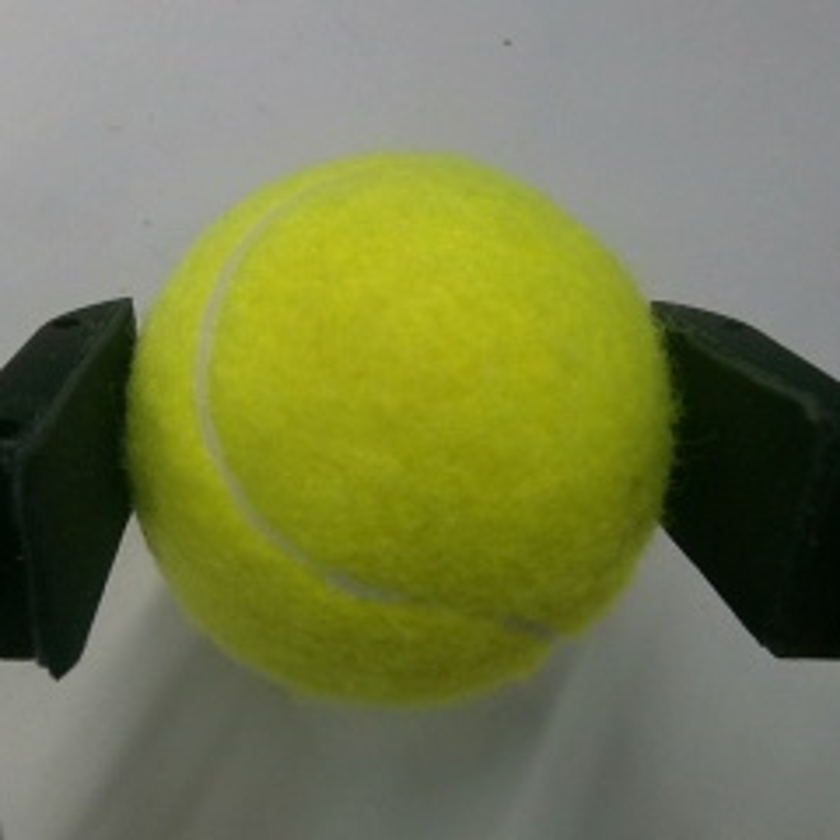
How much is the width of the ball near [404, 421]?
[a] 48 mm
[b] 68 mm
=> b
